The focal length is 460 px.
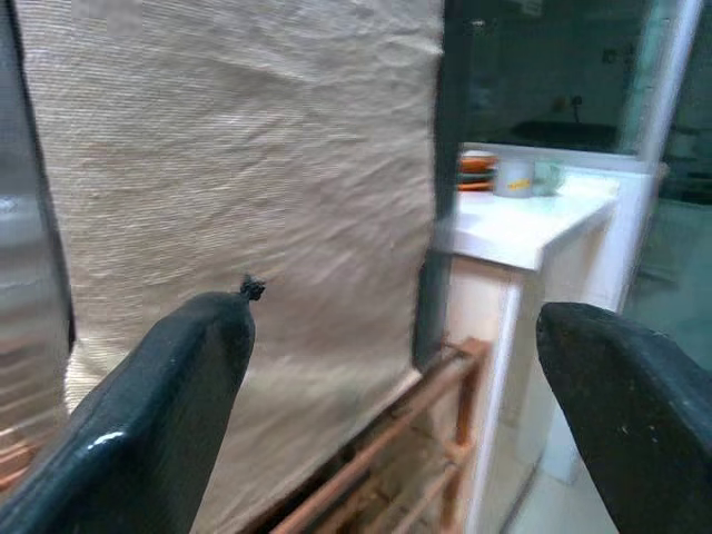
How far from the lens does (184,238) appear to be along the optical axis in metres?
0.237

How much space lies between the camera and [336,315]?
35.5 centimetres

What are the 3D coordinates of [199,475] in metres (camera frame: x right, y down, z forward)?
(-0.026, 0.034, 0.073)

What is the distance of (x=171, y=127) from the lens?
8.58 inches

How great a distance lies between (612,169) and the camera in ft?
3.204

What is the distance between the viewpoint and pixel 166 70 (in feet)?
0.686

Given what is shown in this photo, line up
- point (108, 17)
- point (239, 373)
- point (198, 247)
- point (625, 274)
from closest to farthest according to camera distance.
point (239, 373) → point (108, 17) → point (198, 247) → point (625, 274)

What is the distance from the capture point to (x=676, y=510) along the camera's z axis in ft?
0.201

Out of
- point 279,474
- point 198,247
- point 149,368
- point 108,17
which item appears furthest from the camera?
point 279,474

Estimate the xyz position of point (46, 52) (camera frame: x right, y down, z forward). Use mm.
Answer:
(-124, -85, 177)

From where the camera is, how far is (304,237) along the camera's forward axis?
0.304 meters

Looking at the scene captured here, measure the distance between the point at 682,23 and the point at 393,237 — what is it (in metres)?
0.853

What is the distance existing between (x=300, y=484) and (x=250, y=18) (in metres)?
0.335

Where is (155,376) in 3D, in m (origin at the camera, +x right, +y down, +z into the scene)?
(-0.029, 0.015, 0.063)

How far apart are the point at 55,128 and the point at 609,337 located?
213 millimetres

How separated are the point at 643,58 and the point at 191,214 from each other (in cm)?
104.5

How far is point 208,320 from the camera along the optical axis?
0.255ft

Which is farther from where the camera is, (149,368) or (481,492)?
(481,492)

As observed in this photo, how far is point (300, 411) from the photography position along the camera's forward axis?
342 mm

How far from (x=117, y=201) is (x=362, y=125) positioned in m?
0.180

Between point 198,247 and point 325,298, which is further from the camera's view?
point 325,298

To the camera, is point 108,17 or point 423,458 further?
point 423,458
